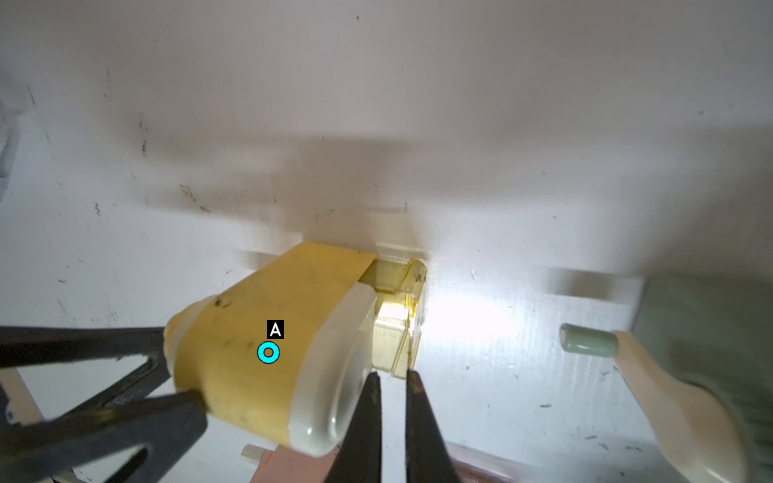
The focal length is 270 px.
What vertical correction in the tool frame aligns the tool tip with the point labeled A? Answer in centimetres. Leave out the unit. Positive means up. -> 1.6
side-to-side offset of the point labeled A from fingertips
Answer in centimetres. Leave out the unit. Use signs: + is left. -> 4.1
